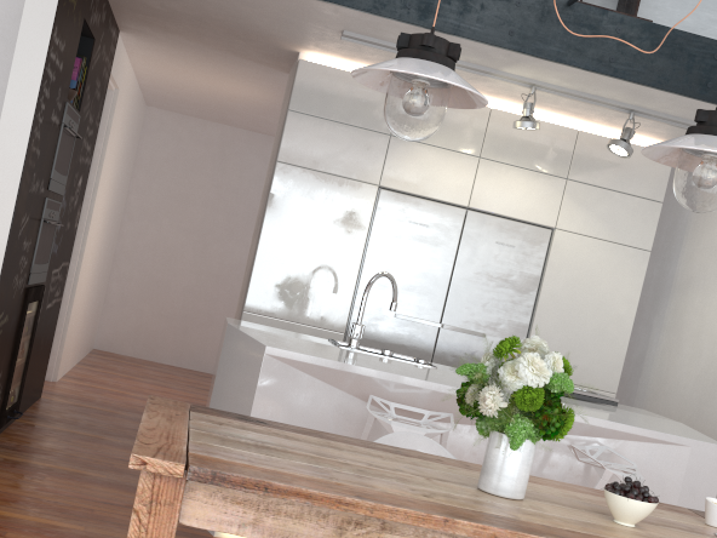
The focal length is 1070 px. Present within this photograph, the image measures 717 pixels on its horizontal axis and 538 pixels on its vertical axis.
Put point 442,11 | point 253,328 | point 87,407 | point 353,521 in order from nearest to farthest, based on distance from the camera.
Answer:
point 353,521
point 253,328
point 442,11
point 87,407

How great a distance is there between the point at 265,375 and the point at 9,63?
6.87 ft

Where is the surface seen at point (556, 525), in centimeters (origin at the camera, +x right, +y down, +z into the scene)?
(49, 63, 264)

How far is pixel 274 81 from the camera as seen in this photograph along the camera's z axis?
781 centimetres

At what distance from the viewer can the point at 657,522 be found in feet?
10.0

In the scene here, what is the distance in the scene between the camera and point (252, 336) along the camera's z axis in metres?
4.73

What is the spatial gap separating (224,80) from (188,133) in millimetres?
2745

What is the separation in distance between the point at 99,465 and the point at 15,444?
472 millimetres

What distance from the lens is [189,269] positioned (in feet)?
35.8

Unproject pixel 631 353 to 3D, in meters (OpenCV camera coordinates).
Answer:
(1.85, 0.57, 7.33)

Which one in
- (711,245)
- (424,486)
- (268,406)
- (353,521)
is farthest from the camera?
(711,245)

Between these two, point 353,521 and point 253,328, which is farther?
point 253,328

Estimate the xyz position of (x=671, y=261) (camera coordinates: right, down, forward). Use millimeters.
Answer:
(2032, -47, 7069)

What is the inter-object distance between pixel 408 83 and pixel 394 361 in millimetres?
2395

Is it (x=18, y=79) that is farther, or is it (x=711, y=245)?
(x=711, y=245)

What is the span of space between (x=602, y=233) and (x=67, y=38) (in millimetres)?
3413

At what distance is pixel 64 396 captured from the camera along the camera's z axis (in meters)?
7.40

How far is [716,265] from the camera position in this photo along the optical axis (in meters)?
6.45

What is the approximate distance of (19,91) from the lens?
15.6 ft

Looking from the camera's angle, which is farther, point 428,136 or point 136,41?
point 136,41

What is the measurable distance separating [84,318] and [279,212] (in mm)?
3327

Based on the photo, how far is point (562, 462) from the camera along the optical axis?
15.7 feet

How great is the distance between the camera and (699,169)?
2.94 m
